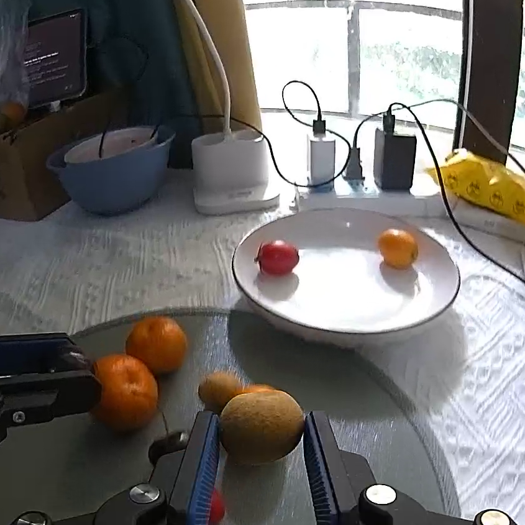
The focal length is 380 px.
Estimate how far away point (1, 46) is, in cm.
37.6
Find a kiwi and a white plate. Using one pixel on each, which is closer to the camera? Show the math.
Kiwi: pixel (260, 424), depth ~ 11.2 cm
White plate: pixel (339, 294), depth ~ 28.8 cm
Compare the depths: 11.2 < 28.8
Closer: kiwi
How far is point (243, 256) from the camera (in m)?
0.303
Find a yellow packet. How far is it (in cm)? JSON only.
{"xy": [477, 179], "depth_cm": 34.7}
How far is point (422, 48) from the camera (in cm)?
131.8
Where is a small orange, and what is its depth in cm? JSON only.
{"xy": [397, 246], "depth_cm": 29.5}
